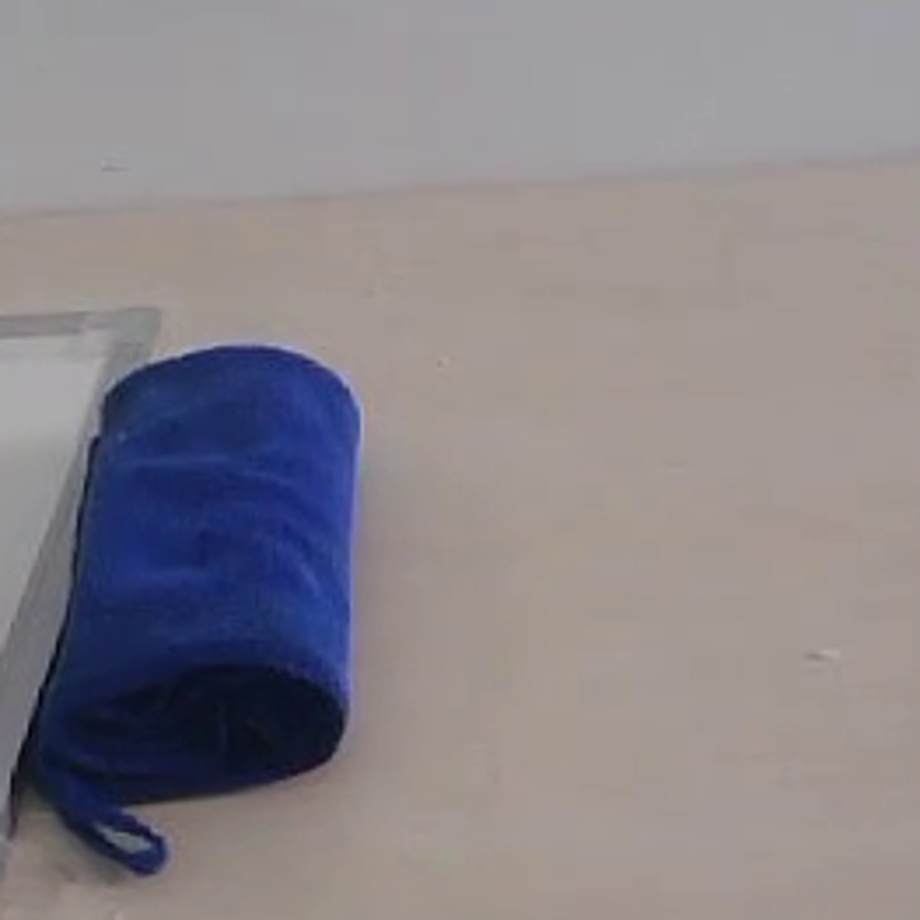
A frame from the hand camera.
The real-world width of the cloth is close to 7cm.
